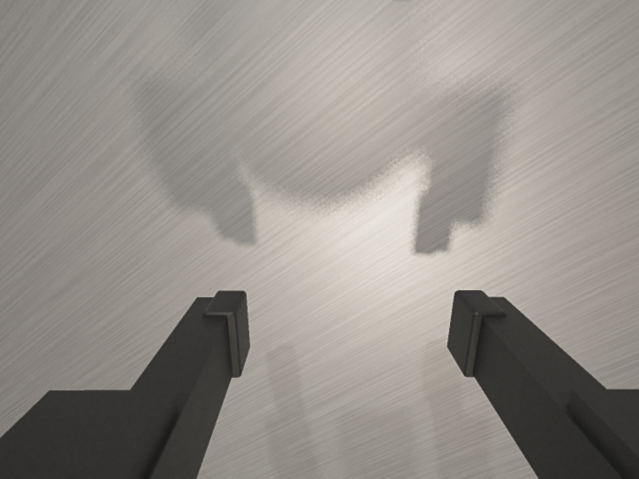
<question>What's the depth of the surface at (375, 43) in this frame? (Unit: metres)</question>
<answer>0.121 metres, roughly.</answer>
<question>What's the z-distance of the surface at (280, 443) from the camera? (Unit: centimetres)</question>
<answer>Roughly 20.1 centimetres.</answer>
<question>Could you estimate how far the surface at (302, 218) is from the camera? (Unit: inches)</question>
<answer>Somewhere near 5.8 inches.</answer>
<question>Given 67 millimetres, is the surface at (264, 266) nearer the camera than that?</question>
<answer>no</answer>
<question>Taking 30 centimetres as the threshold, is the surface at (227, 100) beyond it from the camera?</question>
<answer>no</answer>
